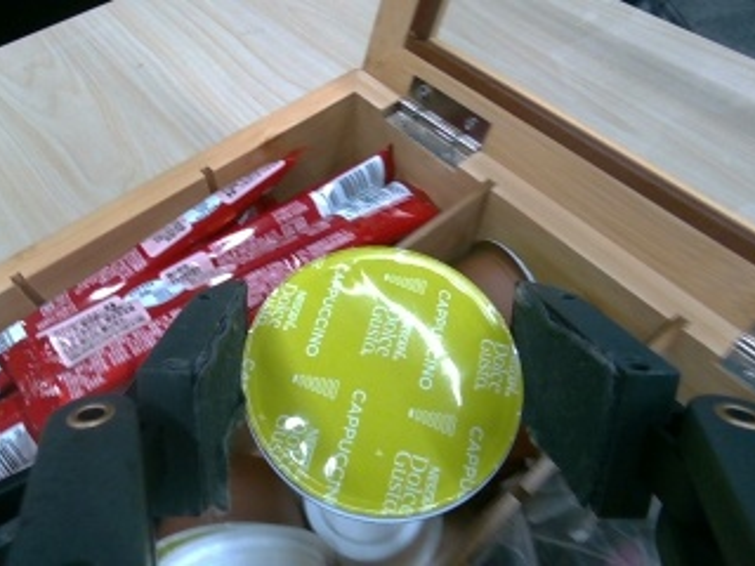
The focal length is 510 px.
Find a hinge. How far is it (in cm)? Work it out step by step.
Position in the image: (428, 114)
Opposite edges: (424, 144), (453, 101)
Size in the image = √((453 - 424)² + (144 - 101)²) = 52 px
Actual size ≈ 1.9 cm
Depth = focal length × actual size / size in the image = 510 × 1.9 / 52 = 18.6 cm
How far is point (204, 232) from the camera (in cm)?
16.7
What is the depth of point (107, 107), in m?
0.32
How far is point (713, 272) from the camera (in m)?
0.14
